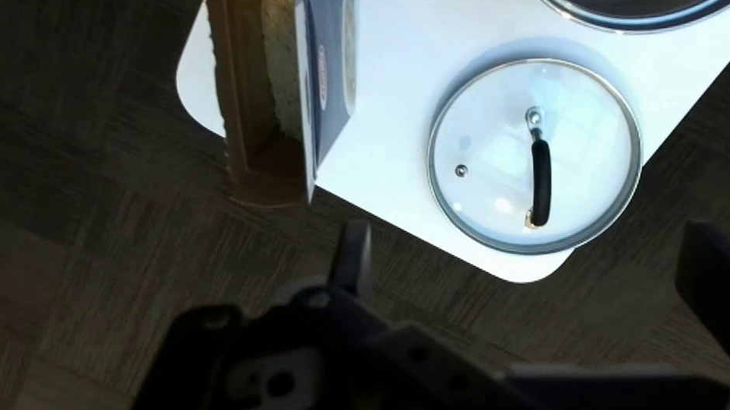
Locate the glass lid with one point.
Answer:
[535, 158]

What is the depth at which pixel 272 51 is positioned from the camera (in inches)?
12.08

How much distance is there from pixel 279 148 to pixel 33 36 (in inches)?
40.82

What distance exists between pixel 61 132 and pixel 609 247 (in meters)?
1.159

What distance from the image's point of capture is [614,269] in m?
1.187

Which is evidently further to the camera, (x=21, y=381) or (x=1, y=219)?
(x=21, y=381)

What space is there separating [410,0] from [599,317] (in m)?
1.043

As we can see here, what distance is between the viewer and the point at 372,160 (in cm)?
46.9

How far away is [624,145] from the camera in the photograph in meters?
0.433

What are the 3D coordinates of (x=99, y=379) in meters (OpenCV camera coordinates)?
(-0.656, 0.432, 1.506)

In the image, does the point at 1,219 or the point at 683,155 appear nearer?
the point at 683,155

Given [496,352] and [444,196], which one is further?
[496,352]

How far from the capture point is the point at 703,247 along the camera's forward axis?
14.0cm

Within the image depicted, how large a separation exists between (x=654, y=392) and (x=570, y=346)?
129.6 centimetres

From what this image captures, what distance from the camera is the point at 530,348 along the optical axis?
4.245ft

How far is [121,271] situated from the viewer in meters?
1.355

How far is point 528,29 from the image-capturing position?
406 mm

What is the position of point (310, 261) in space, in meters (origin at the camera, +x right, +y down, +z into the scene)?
(-0.118, 0.124, 1.279)
